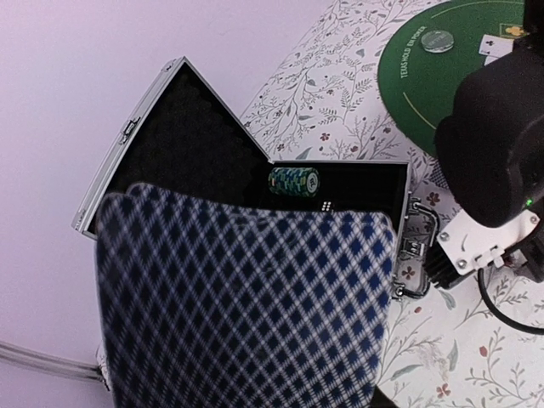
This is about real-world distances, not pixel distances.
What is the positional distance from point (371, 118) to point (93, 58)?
45.0cm

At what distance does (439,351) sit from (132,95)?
1.831 feet

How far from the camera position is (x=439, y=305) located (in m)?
0.247

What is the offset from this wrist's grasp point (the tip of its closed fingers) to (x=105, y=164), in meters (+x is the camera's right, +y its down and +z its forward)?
(-0.151, -0.085, 0.142)

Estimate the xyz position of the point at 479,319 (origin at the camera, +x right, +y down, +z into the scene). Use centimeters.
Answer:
(20.6, 11.7, 21.6)

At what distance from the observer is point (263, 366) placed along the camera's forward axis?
0.052 m

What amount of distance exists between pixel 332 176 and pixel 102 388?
0.654 metres

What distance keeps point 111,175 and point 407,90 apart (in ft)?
1.363

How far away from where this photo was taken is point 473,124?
9.5cm

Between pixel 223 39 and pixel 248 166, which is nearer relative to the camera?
pixel 248 166

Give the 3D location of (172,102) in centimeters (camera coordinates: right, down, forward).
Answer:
(-10.3, -10.4, 28.5)

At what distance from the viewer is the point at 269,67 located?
2.008 ft

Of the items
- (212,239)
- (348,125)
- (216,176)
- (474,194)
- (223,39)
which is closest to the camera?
(212,239)

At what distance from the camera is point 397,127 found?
376 millimetres

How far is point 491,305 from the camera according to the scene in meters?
0.208

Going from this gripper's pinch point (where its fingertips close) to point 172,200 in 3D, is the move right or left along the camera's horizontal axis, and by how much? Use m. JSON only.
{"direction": "left", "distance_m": 0.018}

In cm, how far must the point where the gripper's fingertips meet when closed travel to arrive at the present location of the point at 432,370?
23.2

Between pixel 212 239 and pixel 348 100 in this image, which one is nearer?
pixel 212 239

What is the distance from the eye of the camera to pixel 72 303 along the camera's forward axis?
1.477ft

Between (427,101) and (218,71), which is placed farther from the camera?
(218,71)

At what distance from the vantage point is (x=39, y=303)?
0.399 m

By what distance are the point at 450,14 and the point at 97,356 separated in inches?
40.61

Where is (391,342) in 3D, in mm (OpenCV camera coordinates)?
(125, 146, 256)

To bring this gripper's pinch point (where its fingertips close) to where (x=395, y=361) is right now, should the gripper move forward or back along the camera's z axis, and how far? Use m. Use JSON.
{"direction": "forward", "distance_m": 0.150}

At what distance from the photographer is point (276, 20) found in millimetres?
580

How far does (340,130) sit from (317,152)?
0.051m

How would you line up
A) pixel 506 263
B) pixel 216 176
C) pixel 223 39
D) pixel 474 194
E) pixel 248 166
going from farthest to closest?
pixel 223 39 > pixel 248 166 > pixel 216 176 > pixel 506 263 > pixel 474 194
